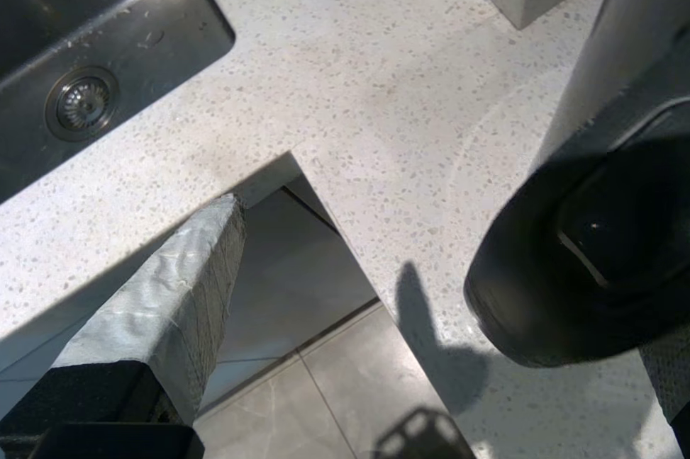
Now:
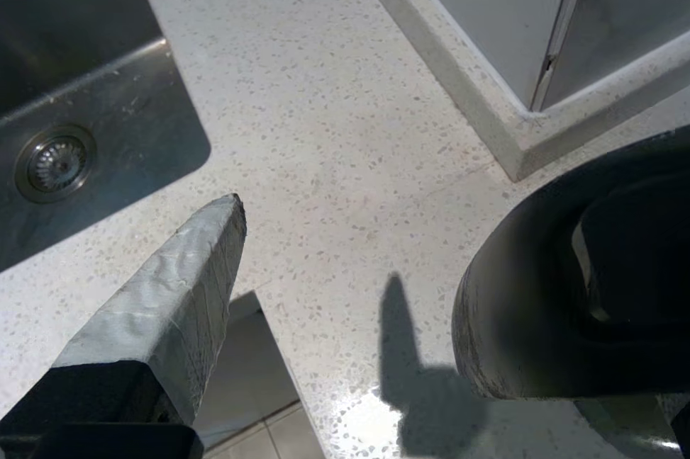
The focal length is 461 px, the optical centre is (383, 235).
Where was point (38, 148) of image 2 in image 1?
[64, 90]
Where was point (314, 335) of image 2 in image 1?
[348, 180]
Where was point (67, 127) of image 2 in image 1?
[88, 69]
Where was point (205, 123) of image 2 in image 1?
[227, 13]
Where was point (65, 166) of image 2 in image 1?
[90, 106]
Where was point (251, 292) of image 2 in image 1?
[287, 153]
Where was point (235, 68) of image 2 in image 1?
out of view
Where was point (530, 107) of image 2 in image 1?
out of view
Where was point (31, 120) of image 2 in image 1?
[53, 65]
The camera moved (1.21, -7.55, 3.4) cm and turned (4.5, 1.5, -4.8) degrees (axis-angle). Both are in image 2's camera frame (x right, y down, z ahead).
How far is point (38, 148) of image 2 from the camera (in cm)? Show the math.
Same point in image 1: (64, 90)
Lens distortion: small
Corrected for the turn = (64, 90) rotated by (-4.5, -1.5, 4.8) degrees = (65, 100)
Shift in y = 100 - 148 = -48 px
Pixels from centre = 100 - 235 = -135 px
Depth = (focal length * move down - pixels from centre * move ahead) / shift = (461 * (-7.55) - (-135) * 3.4) / (-48) = (-3480.55 - (-459)) / (-48) = -3021.55 / (-48) = 62.9 cm
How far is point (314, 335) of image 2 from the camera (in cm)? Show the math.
Same point in image 1: (348, 180)
Lens distortion: small
Corrected for the turn = (348, 180) rotated by (-4.5, -1.5, 4.8) degrees = (339, 213)
Shift in y = 213 - 335 = -122 px
Pixels from centre = 213 - 235 = -22 px
Depth = (focal length * move down - pixels from centre * move ahead) / shift = (461 * (-7.55) - (-22) * 3.4) / (-122) = (-3480.55 - (-74.8)) / (-122) = -3405.75 / (-122) = 27.9 cm
